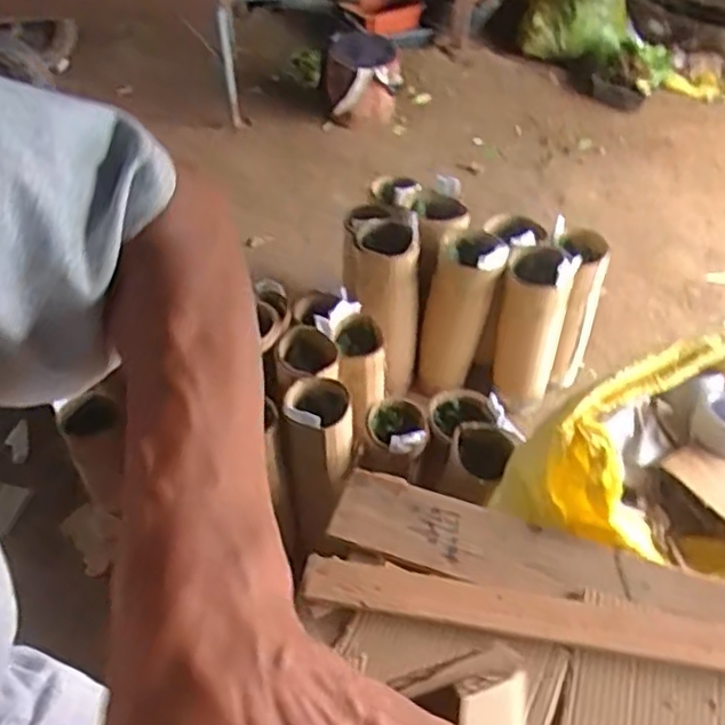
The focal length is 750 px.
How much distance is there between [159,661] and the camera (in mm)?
238

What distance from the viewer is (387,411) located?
148.0 centimetres

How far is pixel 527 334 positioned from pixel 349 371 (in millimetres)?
395

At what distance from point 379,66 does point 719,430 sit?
200.3 centimetres

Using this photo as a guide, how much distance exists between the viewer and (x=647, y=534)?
2.810 ft

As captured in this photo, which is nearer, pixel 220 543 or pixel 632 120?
pixel 220 543

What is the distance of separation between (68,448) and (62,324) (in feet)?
4.489

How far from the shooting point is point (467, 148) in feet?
8.497

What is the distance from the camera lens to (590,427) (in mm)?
924

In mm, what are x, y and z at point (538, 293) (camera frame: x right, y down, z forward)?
(354, -139, 1502)

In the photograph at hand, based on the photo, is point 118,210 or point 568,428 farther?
point 568,428

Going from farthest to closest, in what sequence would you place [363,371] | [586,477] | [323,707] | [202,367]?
[363,371] → [586,477] → [202,367] → [323,707]

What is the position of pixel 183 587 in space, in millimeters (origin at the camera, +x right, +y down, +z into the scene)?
(-59, 74, 246)

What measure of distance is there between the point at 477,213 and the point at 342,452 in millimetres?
1357

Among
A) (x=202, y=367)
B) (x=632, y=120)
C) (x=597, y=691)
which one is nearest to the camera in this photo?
(x=202, y=367)

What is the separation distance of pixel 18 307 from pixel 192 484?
11.7 centimetres

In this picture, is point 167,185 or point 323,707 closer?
point 323,707

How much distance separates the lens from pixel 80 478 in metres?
1.622

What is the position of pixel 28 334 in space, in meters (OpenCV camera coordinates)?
(-0.147, -0.012, 0.327)

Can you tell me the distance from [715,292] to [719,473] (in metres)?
1.356

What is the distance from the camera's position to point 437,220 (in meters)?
1.611

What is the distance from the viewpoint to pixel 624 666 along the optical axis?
2.379 feet

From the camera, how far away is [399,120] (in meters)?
2.753
